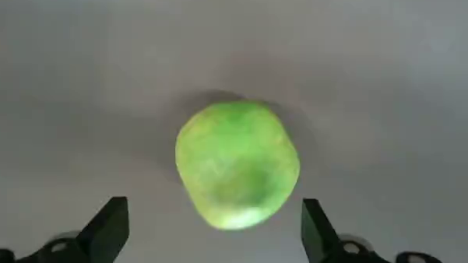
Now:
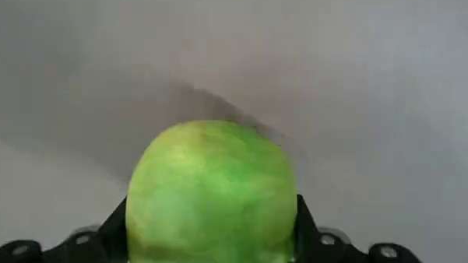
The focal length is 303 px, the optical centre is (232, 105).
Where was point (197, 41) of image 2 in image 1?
[181, 46]
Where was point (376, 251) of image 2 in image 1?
on the gripper
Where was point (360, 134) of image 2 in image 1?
[330, 80]
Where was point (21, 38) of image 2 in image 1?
[52, 83]
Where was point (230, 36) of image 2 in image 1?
[205, 34]
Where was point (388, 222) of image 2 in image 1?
[379, 147]
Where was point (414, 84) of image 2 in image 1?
[358, 27]
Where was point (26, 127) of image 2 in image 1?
[72, 152]
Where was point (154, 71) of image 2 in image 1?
[156, 78]
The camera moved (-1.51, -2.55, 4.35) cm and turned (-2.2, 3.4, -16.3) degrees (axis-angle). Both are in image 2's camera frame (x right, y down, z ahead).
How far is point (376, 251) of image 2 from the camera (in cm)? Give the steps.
In image 1: it moves with the camera, so can't triangulate
Depth by eye ≈ 9.5 cm
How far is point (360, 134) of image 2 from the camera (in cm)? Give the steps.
In image 1: (330, 80)
Lens distortion: small
With the camera's turn undone = (330, 80) rotated by (2.2, -3.4, 16.3) degrees = (316, 95)
Parallax in x = 316 - 360 = -44 px
Pixels from centre = 316 - 232 = 84 px
Depth = (focal length × move right - pixels from centre × move ahead) / parallax = (303 × (-1.51) - 84 × 4.35) / (-44) = (-457.53 - 365.4) / (-44) = -822.93 / (-44) = 18.7 cm
